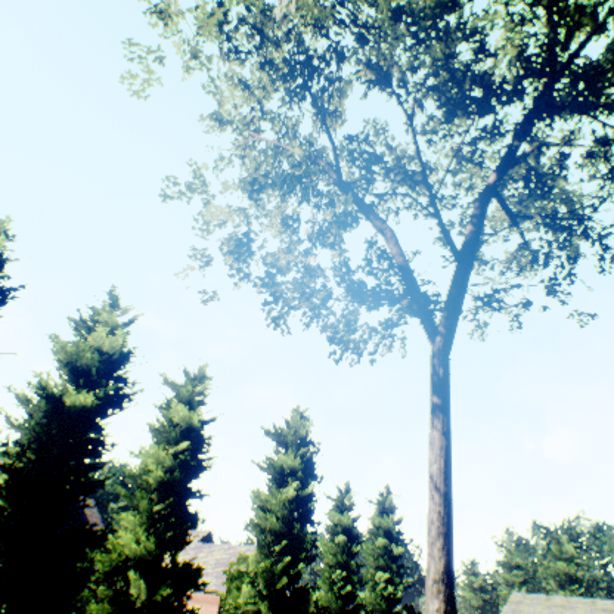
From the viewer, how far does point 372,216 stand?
14473mm

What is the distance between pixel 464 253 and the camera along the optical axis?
42.1 ft

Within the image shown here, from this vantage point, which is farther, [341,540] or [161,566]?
[341,540]

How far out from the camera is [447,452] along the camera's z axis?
10.8m

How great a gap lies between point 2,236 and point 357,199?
11.9 m

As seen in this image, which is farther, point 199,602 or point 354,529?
point 199,602

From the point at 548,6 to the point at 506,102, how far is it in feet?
7.65

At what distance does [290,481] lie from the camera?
2886 cm

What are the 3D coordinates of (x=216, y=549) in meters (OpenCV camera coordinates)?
(-9.39, 25.17, 50.00)

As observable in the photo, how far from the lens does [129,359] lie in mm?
19254

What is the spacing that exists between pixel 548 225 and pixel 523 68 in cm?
581

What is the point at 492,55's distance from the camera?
13437 millimetres

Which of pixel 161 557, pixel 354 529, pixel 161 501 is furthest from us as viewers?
pixel 354 529

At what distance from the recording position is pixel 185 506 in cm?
2095

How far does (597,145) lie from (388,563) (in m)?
34.3

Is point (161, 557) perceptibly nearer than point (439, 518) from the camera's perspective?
No

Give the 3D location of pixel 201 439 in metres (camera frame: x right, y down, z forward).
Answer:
(-4.98, 6.23, 22.61)

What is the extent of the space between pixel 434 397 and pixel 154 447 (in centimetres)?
1415

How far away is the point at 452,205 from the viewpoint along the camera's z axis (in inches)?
674

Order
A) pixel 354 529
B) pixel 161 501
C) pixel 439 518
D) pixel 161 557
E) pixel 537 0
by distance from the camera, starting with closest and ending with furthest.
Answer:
pixel 439 518, pixel 537 0, pixel 161 557, pixel 161 501, pixel 354 529

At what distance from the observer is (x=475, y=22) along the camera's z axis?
42.1ft

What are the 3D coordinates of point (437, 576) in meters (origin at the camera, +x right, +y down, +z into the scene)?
(2.61, 5.35, 9.56)

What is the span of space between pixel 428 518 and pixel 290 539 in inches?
767
